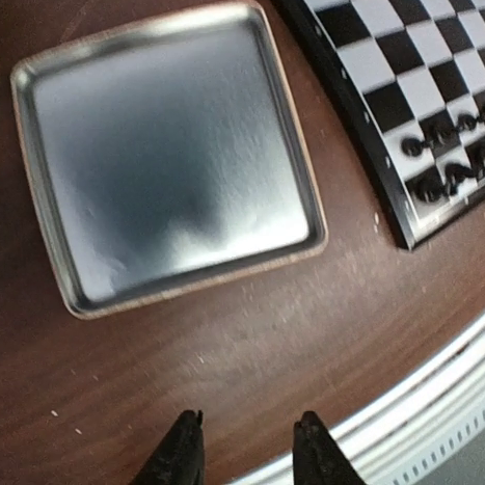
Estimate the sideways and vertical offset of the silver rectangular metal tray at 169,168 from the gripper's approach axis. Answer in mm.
Left by 48mm, then up by 45mm.
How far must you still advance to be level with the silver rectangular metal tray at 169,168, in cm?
~14.2cm.
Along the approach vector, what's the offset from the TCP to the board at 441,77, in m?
~0.176m.
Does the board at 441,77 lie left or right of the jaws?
Right.
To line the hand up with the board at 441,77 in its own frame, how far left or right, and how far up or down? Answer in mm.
Right by 140mm, then up by 113mm.
